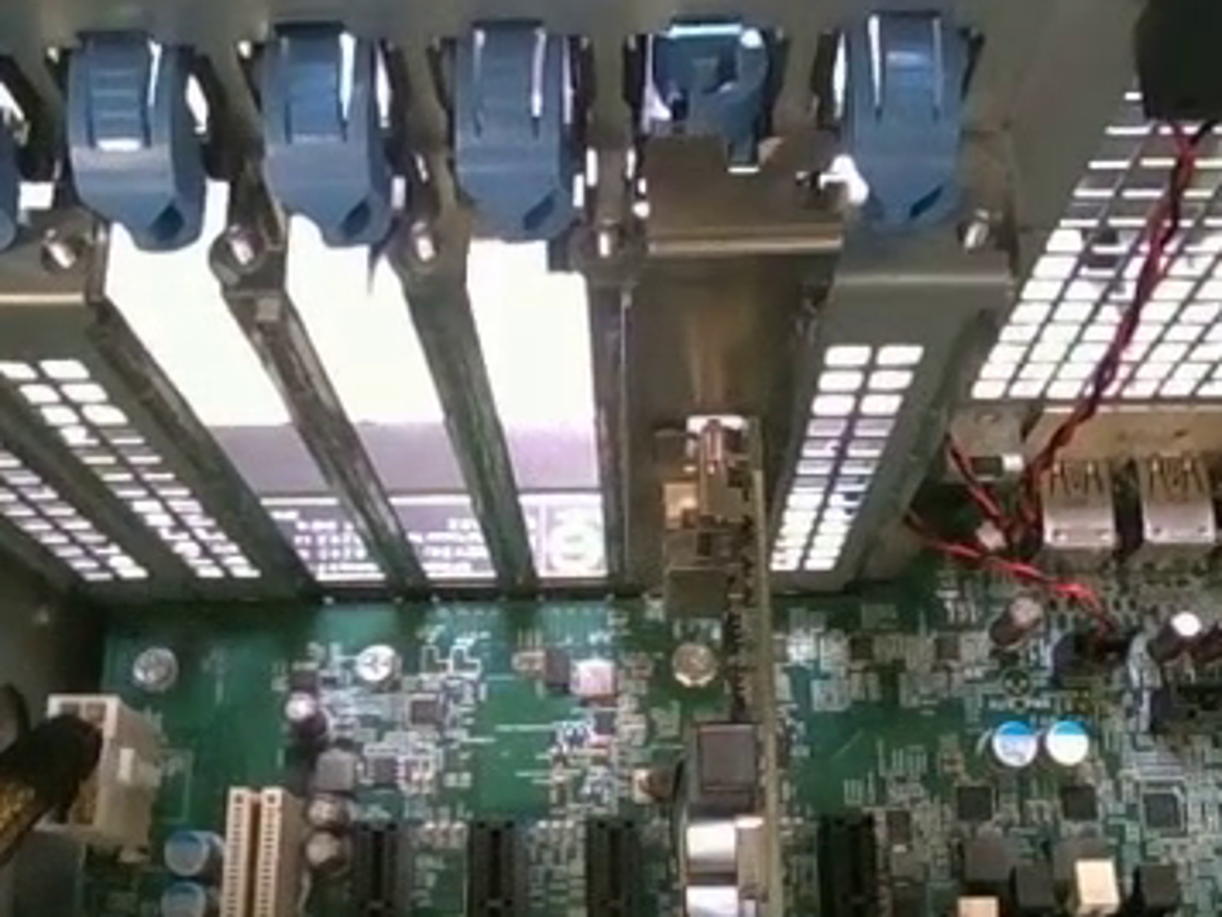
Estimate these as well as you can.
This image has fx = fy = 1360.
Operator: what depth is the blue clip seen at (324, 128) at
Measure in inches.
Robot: 5.4 inches
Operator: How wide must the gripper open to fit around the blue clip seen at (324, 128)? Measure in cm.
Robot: 1.2 centimeters
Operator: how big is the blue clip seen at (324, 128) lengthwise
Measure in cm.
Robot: 2.2 centimeters
